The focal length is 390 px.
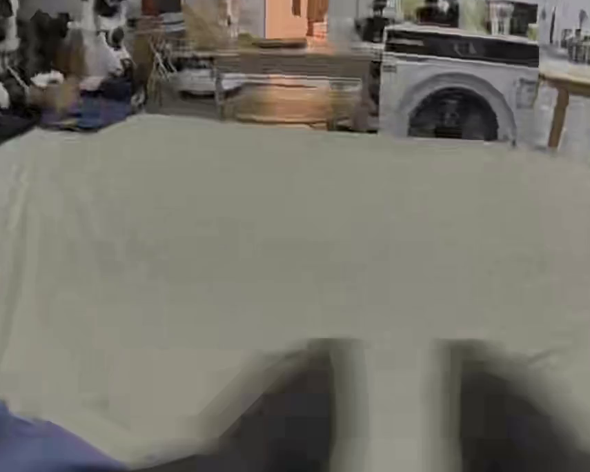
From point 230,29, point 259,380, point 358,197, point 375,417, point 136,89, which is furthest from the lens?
point 136,89

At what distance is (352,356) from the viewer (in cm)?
38.8

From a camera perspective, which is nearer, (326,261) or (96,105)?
(326,261)

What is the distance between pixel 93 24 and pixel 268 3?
3601 millimetres

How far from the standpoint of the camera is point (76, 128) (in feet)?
3.529

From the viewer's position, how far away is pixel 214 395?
0.357 metres

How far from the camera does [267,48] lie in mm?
1551

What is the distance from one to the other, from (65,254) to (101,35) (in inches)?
145.54

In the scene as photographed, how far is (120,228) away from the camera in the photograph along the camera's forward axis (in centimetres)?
61.7

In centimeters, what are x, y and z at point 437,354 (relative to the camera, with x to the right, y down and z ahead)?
(14.0, 12.6, 37.7)

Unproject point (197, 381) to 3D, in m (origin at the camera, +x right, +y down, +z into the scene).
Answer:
(-0.100, 0.142, 0.371)

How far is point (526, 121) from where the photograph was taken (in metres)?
1.197

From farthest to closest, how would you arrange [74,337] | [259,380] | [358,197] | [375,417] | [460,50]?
[460,50]
[358,197]
[74,337]
[259,380]
[375,417]

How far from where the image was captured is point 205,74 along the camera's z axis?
3773mm

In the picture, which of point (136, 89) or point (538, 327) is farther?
point (136, 89)

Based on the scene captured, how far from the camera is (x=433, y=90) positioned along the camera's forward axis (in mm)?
1267

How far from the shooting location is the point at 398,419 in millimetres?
319

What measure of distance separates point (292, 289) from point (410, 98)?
1.087 metres

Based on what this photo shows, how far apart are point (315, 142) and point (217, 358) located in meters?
0.684

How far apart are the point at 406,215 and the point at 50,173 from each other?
0.780 metres

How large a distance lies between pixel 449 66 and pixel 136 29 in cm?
462.5

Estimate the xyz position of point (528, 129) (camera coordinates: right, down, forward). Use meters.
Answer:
(0.843, -0.378, 1.212)
